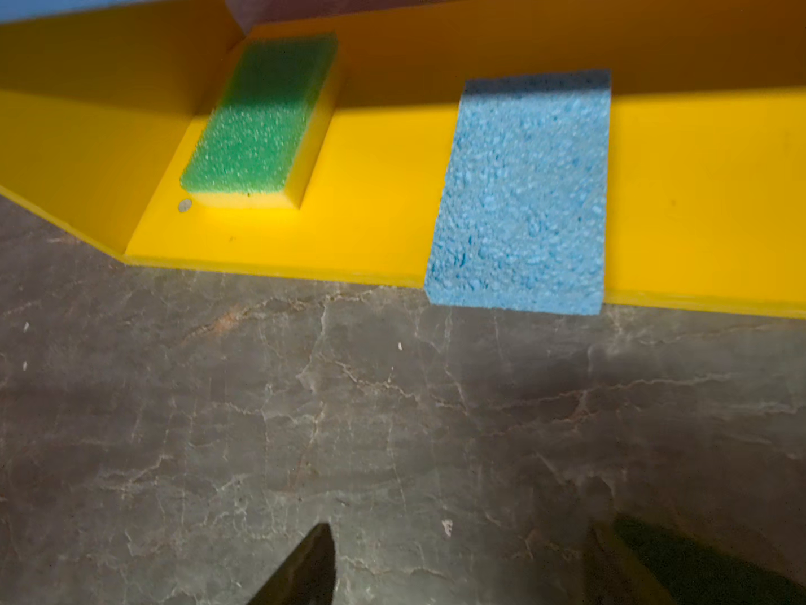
<question>If the blue sponge slid into the scourer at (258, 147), which way would the scourer get knocked from the camera's view, left or right?</question>
<answer>left</answer>
<question>In a horizontally flipped copy of this photo, which side of the scourer would the blue sponge be on: left or right?</question>
<answer>left</answer>
